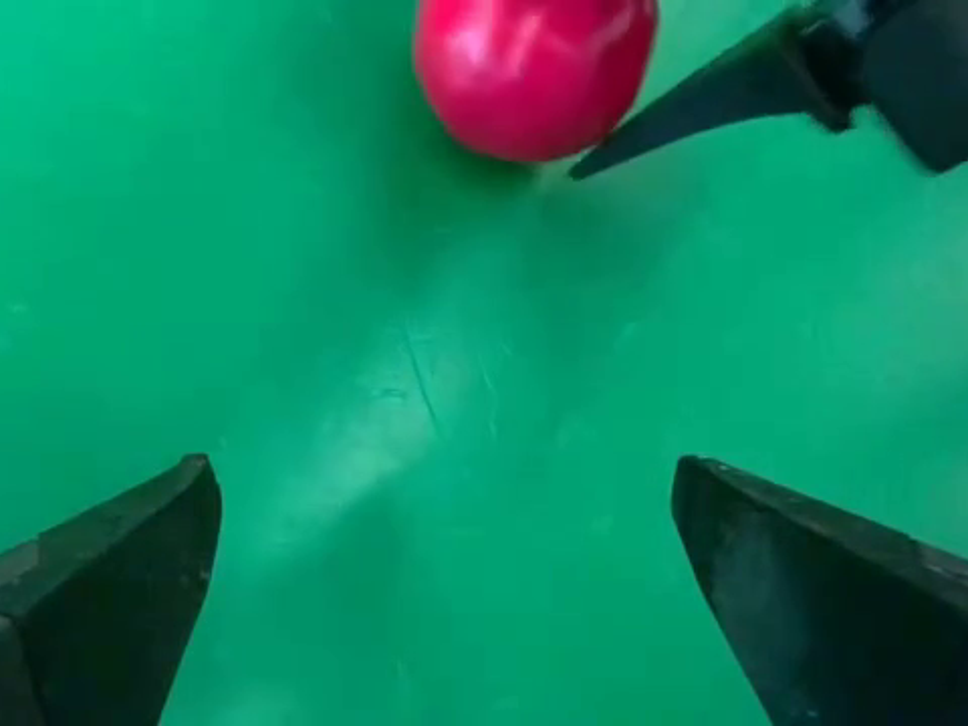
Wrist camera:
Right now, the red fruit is 11.5 cm from the gripper tips.
